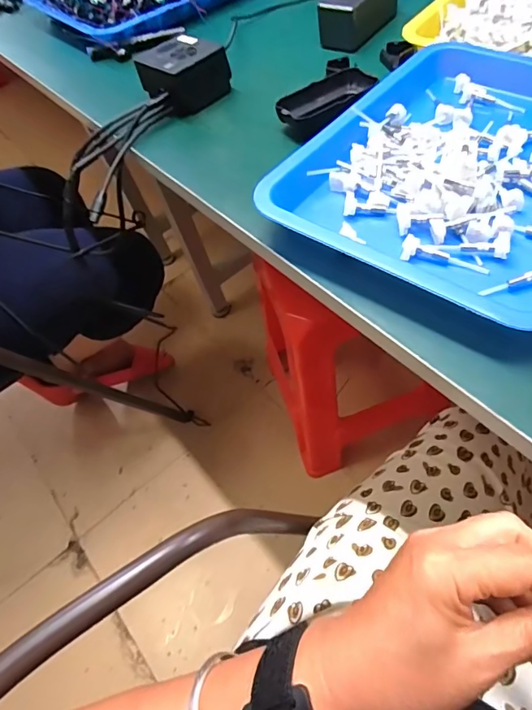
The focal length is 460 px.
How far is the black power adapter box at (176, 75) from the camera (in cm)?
52.8
